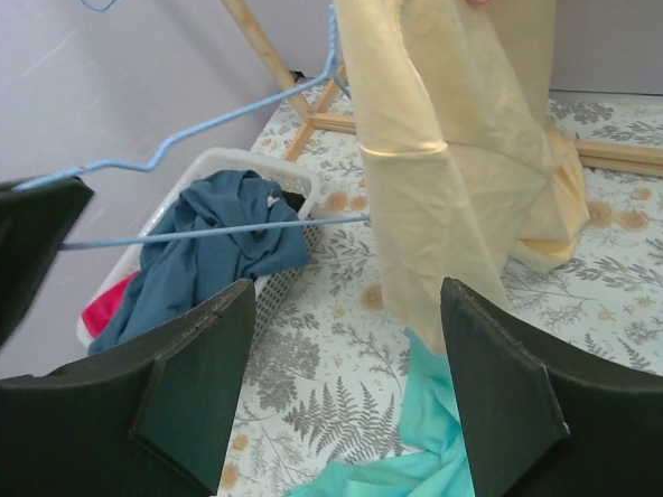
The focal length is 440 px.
distance from camera to the flowered table cloth @ (323,390): 0.546 m.
Euclidean distance to the teal garment @ (435,471) from fingertips: 0.380 m.
the flowered table cloth @ (323,390) offset from gripper (L/R): 0.035 m left.
